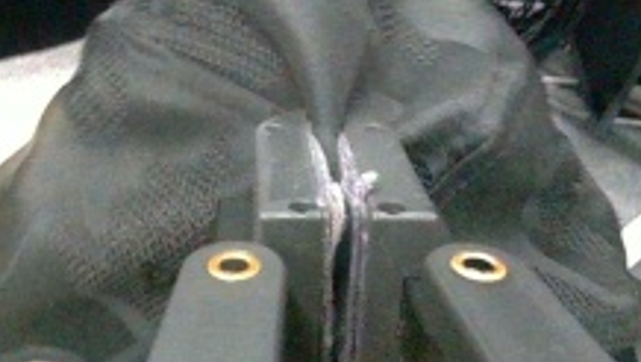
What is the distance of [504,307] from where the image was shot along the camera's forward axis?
0.069 m

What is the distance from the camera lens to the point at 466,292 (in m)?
0.071

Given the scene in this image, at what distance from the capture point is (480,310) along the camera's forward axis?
0.223 feet

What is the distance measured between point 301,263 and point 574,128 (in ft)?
6.272

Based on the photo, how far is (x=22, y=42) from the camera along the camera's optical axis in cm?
124.7

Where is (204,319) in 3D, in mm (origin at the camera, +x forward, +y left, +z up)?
(64, 12, -14)

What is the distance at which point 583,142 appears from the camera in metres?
1.805

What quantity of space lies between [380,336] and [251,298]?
0.026m

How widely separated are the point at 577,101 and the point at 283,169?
202.3 centimetres

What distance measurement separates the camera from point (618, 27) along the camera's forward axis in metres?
1.678

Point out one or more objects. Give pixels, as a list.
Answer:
- black fabric (221, 107)

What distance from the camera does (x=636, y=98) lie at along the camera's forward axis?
2.001 metres

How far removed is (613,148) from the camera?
1.813 metres

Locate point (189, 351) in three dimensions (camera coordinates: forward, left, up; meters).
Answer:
(0.060, 0.012, -0.016)
